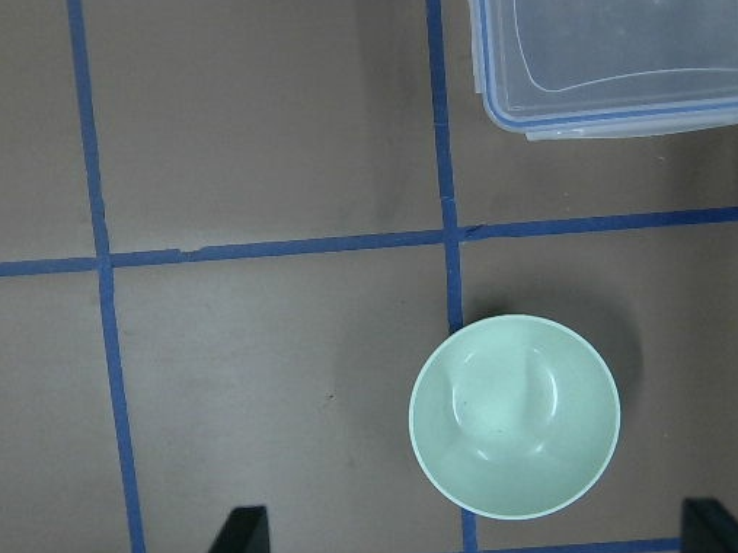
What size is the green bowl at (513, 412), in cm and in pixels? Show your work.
Actual span ~ 13.4 cm
Edge pixels: (409, 417), (619, 417)
Span in pixels = 619 - 409 = 210 px
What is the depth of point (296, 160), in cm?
46.4
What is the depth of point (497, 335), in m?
0.468
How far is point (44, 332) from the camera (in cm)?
47.8
